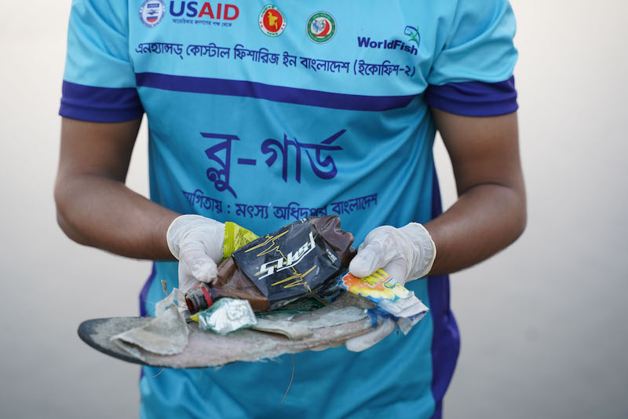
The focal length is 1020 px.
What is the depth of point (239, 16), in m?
1.109
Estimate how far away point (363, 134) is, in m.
1.148
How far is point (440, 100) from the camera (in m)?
1.151
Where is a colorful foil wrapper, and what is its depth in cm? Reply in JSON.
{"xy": [385, 294], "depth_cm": 102.4}
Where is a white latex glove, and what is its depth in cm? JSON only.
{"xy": [396, 262], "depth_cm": 108.6}
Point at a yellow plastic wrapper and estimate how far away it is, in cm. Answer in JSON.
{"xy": [235, 238], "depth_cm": 110.1}
